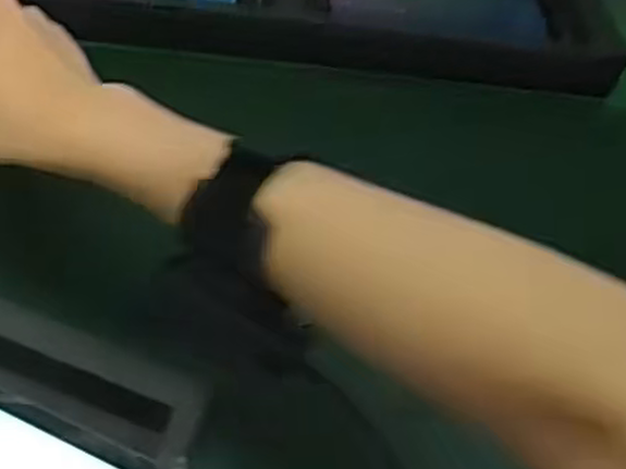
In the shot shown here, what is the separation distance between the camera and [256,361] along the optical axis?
1.200ft

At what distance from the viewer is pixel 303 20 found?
1.914 ft

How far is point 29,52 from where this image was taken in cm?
34.5

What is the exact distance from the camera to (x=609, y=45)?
0.615 m

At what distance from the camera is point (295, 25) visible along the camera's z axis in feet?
1.931

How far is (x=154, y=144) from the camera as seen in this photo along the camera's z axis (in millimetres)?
319

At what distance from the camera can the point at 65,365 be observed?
1.153 feet

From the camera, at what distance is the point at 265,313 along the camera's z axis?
1.190ft

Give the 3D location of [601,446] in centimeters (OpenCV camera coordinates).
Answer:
(7.8, 6.0, 26.1)

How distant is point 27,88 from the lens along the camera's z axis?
0.342 meters

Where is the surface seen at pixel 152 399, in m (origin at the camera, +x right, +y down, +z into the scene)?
(-0.069, 0.071, 0.345)

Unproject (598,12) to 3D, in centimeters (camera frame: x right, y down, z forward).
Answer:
(18.7, -15.5, 63.0)
